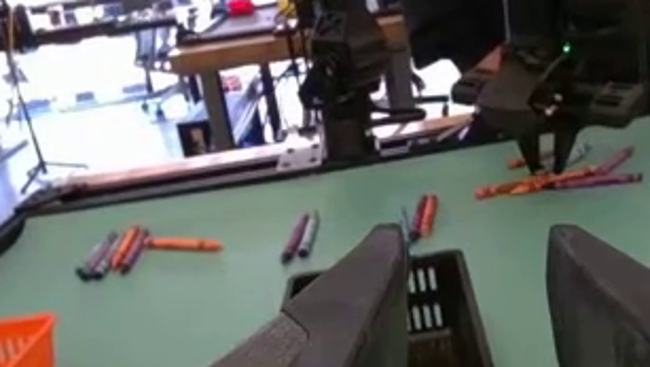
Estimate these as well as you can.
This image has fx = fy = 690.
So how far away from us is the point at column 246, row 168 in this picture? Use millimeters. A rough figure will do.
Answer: 828 millimeters
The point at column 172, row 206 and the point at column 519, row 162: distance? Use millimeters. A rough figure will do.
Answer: 376 millimeters
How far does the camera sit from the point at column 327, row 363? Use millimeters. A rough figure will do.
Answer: 65 millimeters
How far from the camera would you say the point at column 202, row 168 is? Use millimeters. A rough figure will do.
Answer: 842 millimeters
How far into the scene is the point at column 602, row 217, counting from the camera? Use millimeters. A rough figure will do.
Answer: 578 millimeters
